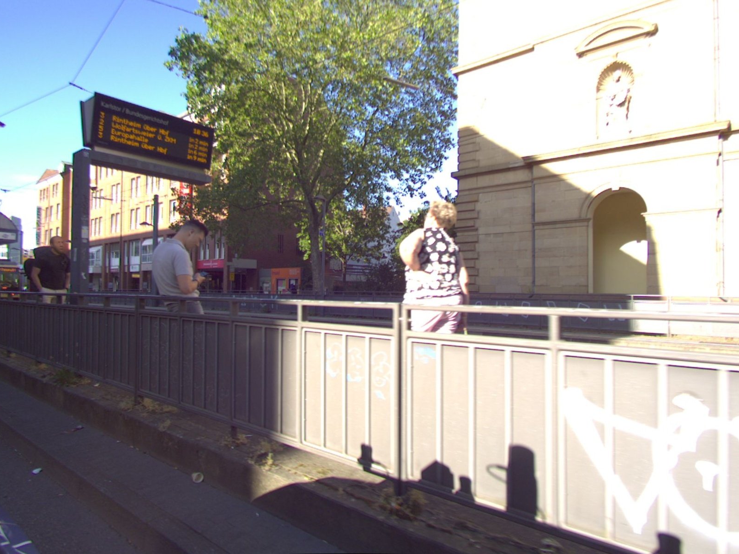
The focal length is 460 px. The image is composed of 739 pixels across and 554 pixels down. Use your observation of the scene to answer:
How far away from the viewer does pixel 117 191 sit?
51.1 meters

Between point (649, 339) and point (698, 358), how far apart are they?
1.14 m

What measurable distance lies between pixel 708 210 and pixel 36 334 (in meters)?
17.6

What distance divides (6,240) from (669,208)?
19768 mm

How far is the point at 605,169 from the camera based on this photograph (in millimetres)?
16604

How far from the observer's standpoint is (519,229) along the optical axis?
18.8 m

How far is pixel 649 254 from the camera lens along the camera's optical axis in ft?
51.8

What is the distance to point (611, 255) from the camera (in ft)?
64.6

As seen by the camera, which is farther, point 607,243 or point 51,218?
point 51,218

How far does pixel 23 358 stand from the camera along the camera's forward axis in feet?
21.4

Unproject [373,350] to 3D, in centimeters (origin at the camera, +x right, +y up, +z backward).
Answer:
(9, -159, -1030)

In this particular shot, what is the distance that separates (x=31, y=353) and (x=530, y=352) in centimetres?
900

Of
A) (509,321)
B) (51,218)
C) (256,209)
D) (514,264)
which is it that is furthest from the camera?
(51,218)

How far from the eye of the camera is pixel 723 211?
14.8 meters

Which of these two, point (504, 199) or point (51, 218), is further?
point (51, 218)

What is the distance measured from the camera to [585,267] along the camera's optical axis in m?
17.0

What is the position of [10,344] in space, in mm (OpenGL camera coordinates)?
(-5248, -965, -6514)

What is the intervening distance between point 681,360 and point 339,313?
10.8 m

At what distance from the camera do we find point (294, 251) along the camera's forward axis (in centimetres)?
4339

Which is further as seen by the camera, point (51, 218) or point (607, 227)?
point (51, 218)

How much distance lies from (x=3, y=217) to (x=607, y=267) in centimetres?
2127

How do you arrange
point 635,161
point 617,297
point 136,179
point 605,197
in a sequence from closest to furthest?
1. point 617,297
2. point 635,161
3. point 605,197
4. point 136,179

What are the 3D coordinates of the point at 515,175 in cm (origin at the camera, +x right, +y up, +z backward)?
(591, 399, -1893)
